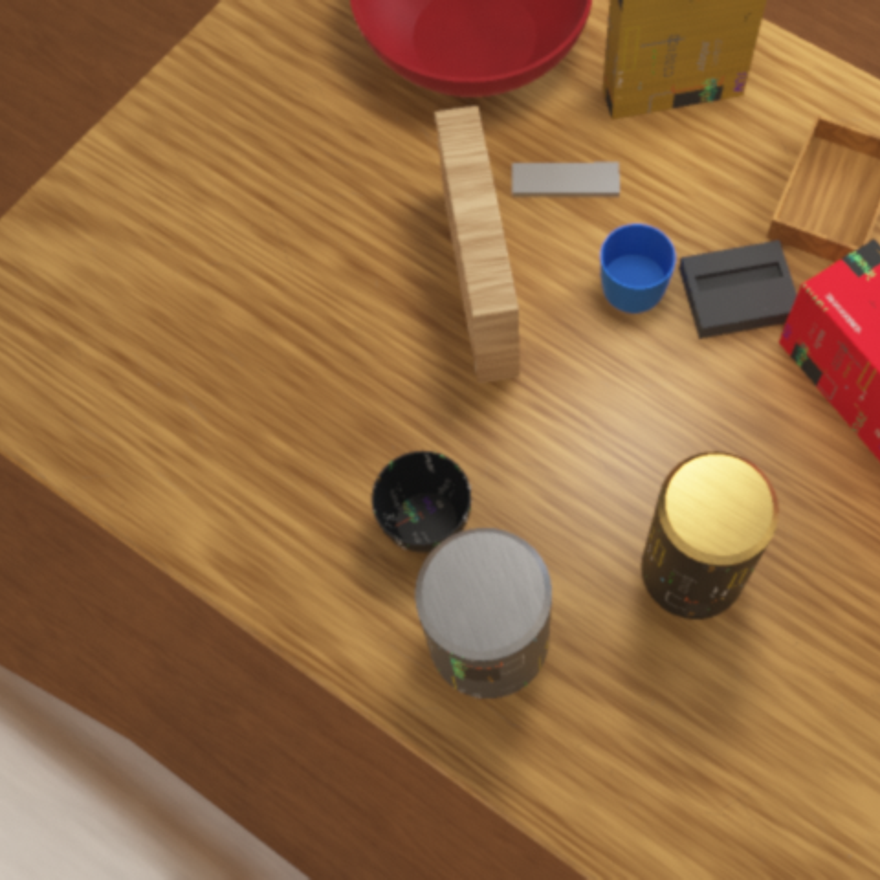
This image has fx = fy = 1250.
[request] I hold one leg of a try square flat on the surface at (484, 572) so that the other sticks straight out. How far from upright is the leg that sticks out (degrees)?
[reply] 0
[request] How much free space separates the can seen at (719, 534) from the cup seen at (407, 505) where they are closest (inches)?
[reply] 4
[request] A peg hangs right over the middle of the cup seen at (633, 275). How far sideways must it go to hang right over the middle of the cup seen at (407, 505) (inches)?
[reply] 9
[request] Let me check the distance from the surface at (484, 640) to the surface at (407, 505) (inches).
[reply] 7
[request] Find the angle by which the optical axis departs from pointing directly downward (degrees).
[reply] 23
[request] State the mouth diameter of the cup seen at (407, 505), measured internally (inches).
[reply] 2
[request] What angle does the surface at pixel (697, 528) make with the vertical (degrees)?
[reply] 90
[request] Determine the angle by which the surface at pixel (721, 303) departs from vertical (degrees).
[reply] 90
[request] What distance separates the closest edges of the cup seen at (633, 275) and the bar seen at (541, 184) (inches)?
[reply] 2
